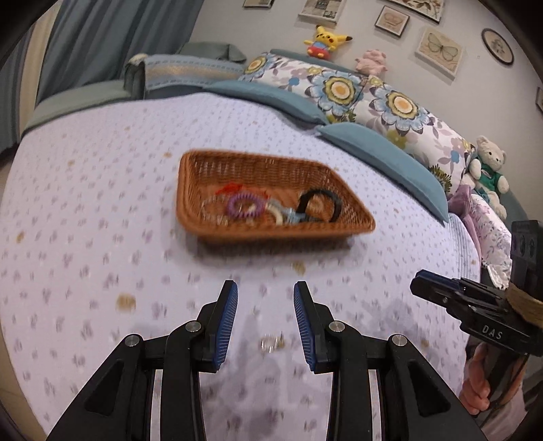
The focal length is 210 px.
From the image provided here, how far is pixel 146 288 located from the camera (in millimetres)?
184

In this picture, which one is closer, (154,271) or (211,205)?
(154,271)

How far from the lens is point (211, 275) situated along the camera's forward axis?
227 mm

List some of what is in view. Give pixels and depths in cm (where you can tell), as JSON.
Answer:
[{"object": "brown wicker basket", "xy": [190, 190]}, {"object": "bedspread", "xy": [102, 204], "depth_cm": 23.7}]

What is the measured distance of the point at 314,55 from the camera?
0.941 m

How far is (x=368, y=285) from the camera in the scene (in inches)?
11.23

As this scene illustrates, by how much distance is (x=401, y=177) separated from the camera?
2.126 feet

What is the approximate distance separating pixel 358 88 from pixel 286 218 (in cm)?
99.7

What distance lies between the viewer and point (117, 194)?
0.856ft

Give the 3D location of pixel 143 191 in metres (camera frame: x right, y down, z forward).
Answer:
(-0.196, -0.064, 0.286)

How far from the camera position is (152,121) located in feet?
1.662

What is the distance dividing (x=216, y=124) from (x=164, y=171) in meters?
0.349

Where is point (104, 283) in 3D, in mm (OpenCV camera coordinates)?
(-170, 54, 166)

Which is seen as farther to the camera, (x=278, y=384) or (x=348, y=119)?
(x=348, y=119)

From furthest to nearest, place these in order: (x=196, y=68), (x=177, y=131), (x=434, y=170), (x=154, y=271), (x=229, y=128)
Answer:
(x=196, y=68) > (x=434, y=170) > (x=229, y=128) > (x=177, y=131) > (x=154, y=271)

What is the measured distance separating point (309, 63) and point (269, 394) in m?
1.352

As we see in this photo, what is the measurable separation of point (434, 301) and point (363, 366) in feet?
0.473

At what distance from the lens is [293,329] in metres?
0.207
